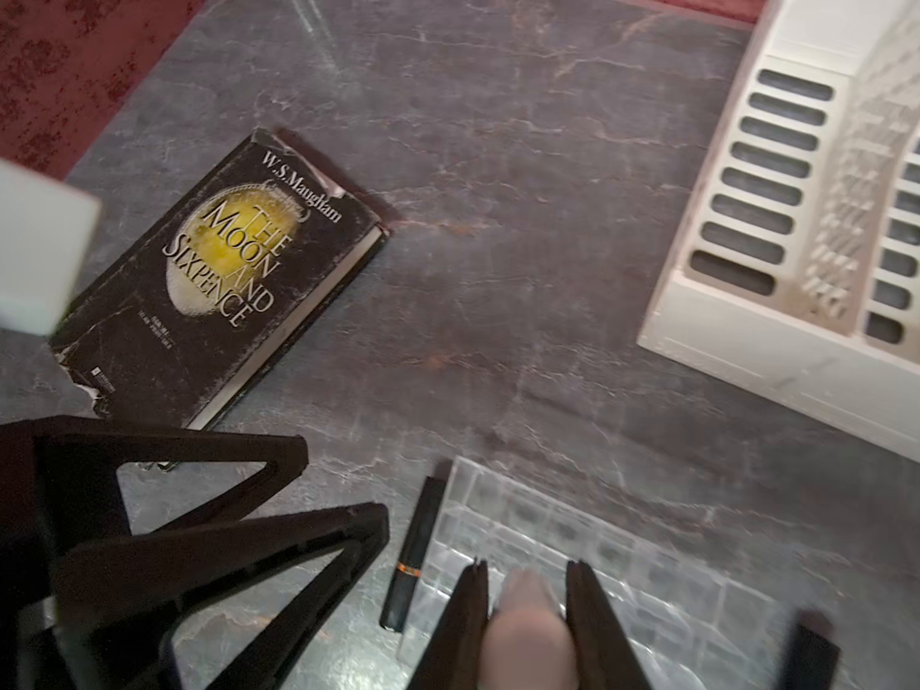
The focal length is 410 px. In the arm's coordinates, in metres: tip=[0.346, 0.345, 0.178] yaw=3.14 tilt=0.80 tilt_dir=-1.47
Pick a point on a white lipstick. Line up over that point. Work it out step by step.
White lipstick: at (530, 630)
Where the gripper would land: (524, 588)
Gap right in the picture: about 0.003 m
Gap up in the picture: about -0.003 m
Picture right, in the arm's axes = (cos(yaw), sin(yaw)) = (cos(3.14), sin(3.14)) = (-1.000, 0.002)
Picture up, in the arm's axes = (-sin(yaw), cos(yaw)) = (-0.002, -1.000)
Move = gap right * picture right + gap up * picture up = 0.003 * (-1.000, 0.002) + (-0.003) * (-0.002, -1.000) = (-0.003, 0.003) m
New position = tip + move = (0.346, 0.345) + (-0.003, 0.003) = (0.343, 0.348) m
Distance to move = sqrt((-0.003)^2 + 0.003^2) = 0.004 m
Lined up already (within 0.02 m)? 0.004 < 0.02, so yes
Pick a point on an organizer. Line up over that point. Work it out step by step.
Organizer: at (671, 566)
Where the gripper would land: (524, 588)
Gap right in the picture: about 0.069 m
Gap up in the picture: about -0.013 m (measured in the arm's xy plane; from this camera angle, the point appears above the landing spot)
Picture right, in the arm's axes = (cos(yaw), sin(yaw)) = (cos(3.14), sin(3.14)) = (-1.000, 0.002)
Picture up, in the arm's axes = (-sin(yaw), cos(yaw)) = (-0.002, -1.000)
Move = gap right * picture right + gap up * picture up = 0.069 * (-1.000, 0.002) + (-0.013) * (-0.002, -1.000) = (-0.069, 0.013) m
New position = tip + move = (0.346, 0.345) + (-0.069, 0.013) = (0.277, 0.358) m
Distance to move = sqrt((-0.069)^2 + 0.013^2) = 0.070 m
Lined up already (within 0.02 m)? 0.070 >= 0.02, so no
